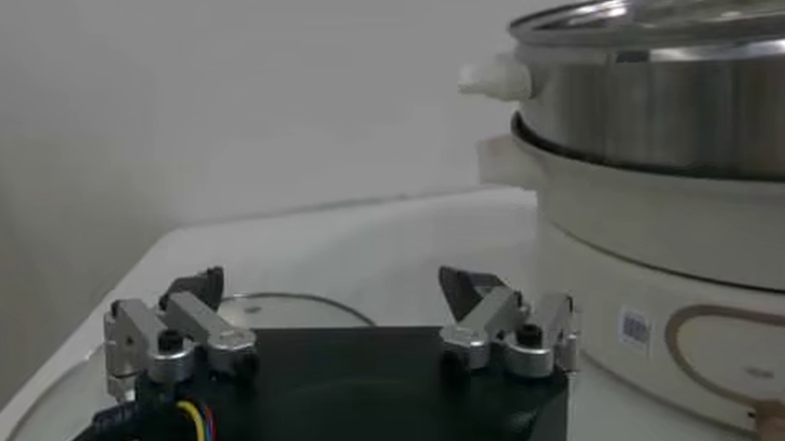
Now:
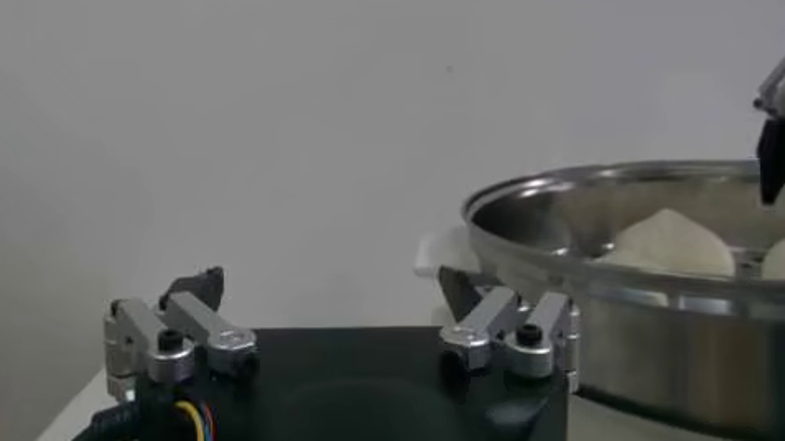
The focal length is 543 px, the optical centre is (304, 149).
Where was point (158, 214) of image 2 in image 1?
[192, 96]
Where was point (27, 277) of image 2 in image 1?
[70, 169]
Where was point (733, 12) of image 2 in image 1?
out of view
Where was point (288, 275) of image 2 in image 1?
[326, 147]
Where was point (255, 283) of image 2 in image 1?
[294, 158]
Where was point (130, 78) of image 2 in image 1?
out of view
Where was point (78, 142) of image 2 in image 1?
[103, 29]
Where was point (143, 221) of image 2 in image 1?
[177, 104]
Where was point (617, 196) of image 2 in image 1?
[676, 17]
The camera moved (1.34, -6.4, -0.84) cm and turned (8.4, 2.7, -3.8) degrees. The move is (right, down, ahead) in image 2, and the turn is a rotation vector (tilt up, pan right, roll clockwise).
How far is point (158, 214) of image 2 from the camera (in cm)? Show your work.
In image 1: (192, 96)
Lens distortion: small
Corrected for the turn = (192, 96) rotated by (-8.4, -2.7, 3.8) degrees = (167, 167)
Shift in y = 167 - 214 = -47 px
Pixels from centre = 167 - 149 = 18 px
Depth = (focal length × move down - pixels from centre × move ahead) / shift = (543 × (-6.4) - 18 × (-0.84)) / (-47) = (-3475.2 - (-15.12)) / (-47) = -3460.08 / (-47) = 73.6 cm
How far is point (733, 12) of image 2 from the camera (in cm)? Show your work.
In image 1: out of view, so can't triangulate
Depth ≈ 59.1 cm
